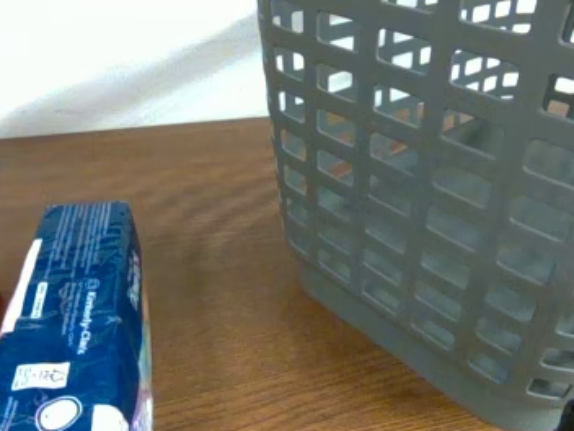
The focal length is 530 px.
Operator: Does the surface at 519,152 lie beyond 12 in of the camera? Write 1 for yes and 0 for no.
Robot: 0
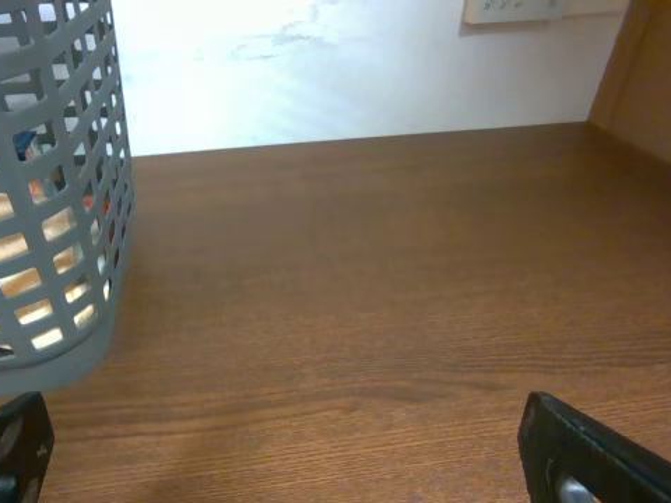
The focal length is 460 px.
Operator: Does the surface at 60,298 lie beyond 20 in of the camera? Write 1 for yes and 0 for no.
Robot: 0
